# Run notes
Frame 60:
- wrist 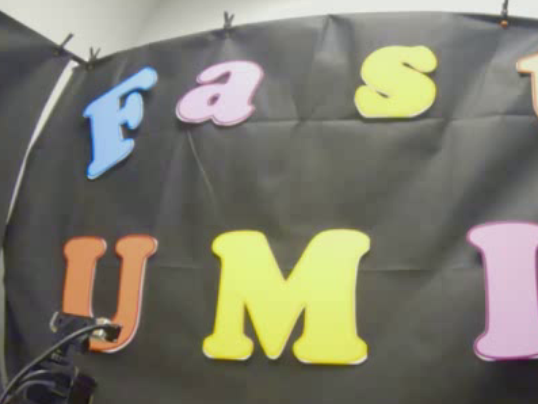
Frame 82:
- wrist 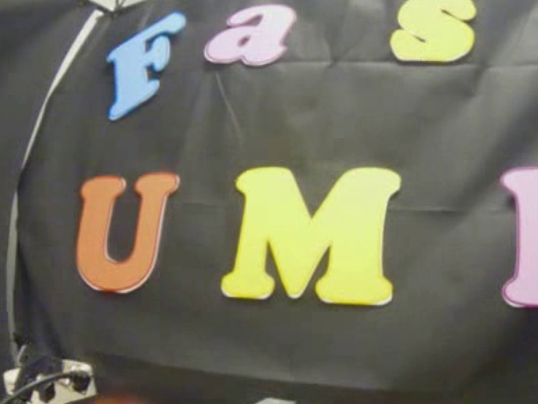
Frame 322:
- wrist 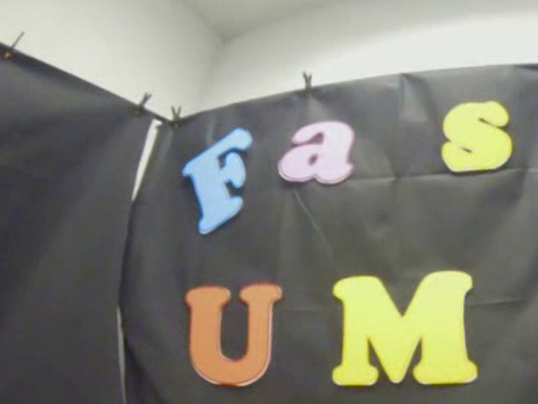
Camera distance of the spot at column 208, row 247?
Somewhere near 1.341 m.

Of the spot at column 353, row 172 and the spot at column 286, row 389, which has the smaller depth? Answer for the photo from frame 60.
the spot at column 286, row 389

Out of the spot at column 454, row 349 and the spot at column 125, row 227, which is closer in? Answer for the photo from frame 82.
the spot at column 454, row 349

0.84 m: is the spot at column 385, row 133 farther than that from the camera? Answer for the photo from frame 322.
yes

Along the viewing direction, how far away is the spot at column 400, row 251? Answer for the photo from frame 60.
0.829 m, roughly.

